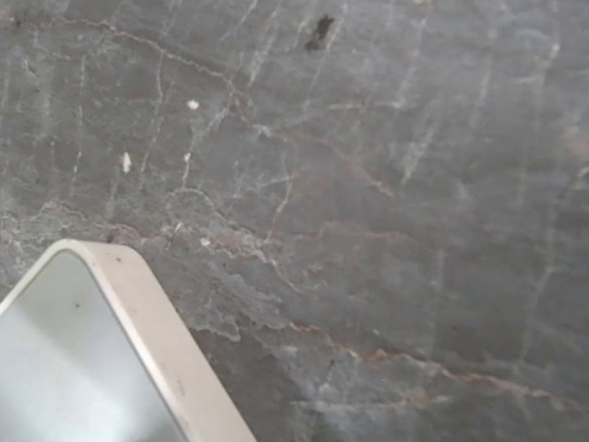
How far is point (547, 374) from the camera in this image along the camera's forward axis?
0.090 metres

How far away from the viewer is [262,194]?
111 millimetres

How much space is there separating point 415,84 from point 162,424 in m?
0.094

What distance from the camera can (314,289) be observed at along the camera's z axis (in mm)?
105

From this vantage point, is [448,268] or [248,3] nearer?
[448,268]

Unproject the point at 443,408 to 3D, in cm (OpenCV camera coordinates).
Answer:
(3.2, 4.0, 9.4)

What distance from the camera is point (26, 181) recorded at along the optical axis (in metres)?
0.135

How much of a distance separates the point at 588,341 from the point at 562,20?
0.062 metres

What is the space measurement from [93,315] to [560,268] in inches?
4.09

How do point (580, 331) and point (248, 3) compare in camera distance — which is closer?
point (580, 331)

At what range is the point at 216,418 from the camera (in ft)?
0.311

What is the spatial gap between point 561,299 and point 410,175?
39 millimetres

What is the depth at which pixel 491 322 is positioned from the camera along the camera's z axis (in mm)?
94

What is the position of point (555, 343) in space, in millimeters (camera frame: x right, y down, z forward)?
(53, 24, 91)

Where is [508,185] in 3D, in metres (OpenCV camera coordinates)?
(0.045, -0.007, 0.097)

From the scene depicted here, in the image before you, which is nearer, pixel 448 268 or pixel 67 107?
pixel 448 268

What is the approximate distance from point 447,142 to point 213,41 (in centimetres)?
6.8

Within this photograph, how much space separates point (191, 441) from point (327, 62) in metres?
0.091

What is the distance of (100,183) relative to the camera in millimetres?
126

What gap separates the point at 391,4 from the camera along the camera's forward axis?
0.355ft

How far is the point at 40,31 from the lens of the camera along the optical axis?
140mm
